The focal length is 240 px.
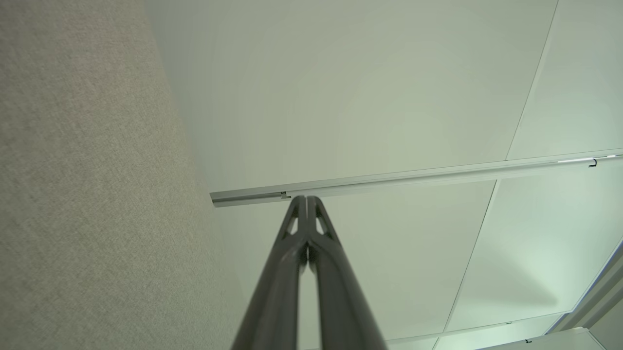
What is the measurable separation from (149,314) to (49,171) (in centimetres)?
15.1

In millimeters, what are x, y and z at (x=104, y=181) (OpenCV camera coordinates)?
(-157, 10, 178)

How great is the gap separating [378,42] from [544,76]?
1.353 ft

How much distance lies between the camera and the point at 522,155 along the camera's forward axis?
639 mm

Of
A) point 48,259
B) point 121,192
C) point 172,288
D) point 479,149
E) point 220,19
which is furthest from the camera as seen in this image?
point 479,149

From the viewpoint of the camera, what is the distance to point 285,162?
613 millimetres

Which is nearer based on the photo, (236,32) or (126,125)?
(126,125)

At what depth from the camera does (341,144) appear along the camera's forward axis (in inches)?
23.53

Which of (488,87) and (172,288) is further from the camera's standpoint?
(488,87)

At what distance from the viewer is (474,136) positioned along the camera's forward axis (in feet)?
1.966

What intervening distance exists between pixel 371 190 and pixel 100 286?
0.605 metres

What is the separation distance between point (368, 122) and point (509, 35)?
1.133ft

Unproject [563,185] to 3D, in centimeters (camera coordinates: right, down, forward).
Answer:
(76.8, 5.1, 69.1)

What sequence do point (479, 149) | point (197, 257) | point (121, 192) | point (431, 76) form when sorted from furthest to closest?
point (479, 149)
point (431, 76)
point (197, 257)
point (121, 192)

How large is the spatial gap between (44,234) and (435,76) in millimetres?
634

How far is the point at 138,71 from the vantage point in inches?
9.25

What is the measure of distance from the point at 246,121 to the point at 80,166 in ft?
1.369

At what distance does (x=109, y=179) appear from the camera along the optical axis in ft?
0.600

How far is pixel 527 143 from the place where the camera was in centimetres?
62.2

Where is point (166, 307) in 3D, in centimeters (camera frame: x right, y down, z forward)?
(-14.6, 14.1, 23.8)

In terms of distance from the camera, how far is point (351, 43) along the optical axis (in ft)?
1.615

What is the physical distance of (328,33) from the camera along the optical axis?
48.3cm
